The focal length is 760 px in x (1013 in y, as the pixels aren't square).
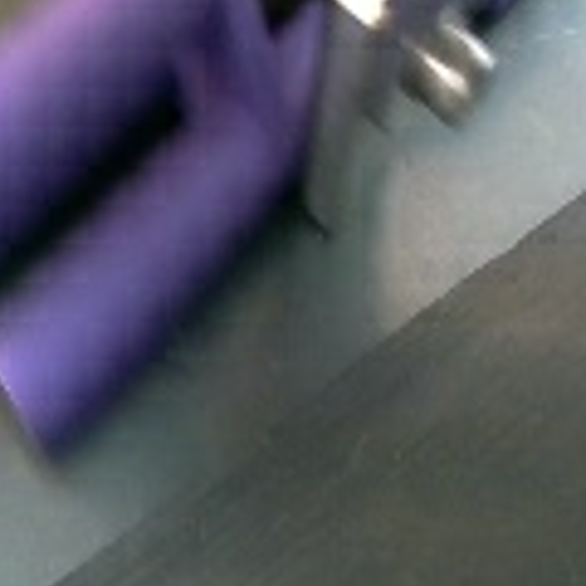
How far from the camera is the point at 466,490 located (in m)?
0.082

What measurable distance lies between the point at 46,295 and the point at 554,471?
0.238 ft

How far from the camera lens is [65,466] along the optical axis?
4.51 inches

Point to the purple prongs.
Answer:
[144, 144]

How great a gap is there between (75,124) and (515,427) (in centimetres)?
7.0

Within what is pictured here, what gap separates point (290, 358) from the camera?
12.6 centimetres

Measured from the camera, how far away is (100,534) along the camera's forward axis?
112 mm

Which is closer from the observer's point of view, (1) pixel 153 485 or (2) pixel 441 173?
(1) pixel 153 485

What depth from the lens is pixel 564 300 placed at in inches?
4.18

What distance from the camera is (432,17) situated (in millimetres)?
115

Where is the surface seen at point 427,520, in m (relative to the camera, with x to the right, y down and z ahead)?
(0.013, 0.017, 0.080)

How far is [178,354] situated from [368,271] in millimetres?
35

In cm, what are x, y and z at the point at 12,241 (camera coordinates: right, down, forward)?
(-4.5, -0.6, 11.9)

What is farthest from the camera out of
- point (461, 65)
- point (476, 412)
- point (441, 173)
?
point (441, 173)

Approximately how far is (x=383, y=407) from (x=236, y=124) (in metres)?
0.044

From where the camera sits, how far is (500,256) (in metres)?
0.127

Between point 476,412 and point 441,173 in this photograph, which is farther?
point 441,173

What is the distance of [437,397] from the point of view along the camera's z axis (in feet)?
0.324
